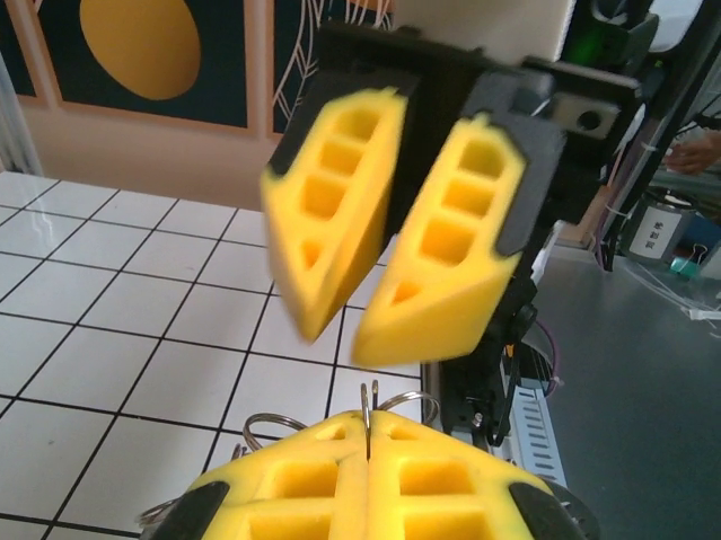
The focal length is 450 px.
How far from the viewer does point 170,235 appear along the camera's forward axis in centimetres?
65.8

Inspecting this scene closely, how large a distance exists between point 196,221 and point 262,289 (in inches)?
7.47

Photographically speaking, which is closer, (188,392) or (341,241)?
(341,241)

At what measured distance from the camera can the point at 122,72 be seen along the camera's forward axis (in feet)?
2.271

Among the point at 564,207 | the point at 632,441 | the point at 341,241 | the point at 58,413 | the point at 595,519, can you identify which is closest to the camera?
the point at 341,241

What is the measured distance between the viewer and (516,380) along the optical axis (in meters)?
0.490

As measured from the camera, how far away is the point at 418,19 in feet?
0.438

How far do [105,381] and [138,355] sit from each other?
0.041 m

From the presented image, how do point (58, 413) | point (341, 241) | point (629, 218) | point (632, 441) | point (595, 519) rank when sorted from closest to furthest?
point (341, 241)
point (595, 519)
point (58, 413)
point (632, 441)
point (629, 218)

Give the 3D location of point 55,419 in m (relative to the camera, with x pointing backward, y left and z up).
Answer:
(-0.413, 0.287, -0.141)

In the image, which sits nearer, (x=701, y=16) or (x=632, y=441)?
(x=701, y=16)

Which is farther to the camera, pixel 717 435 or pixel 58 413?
pixel 717 435

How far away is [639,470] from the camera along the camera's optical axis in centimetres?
44.9

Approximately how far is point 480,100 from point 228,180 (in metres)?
0.722

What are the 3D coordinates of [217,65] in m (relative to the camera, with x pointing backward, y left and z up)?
(-0.673, 0.218, 0.310)

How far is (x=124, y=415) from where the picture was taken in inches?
16.85

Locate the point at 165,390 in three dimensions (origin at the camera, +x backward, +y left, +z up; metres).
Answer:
(-0.453, 0.200, -0.124)

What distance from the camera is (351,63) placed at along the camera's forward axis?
0.436ft

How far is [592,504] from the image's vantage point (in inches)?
16.37

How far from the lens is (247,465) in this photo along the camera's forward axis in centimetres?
6.9

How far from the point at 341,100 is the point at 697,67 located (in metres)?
0.567

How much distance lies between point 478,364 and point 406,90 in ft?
1.359

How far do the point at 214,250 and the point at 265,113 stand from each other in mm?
239
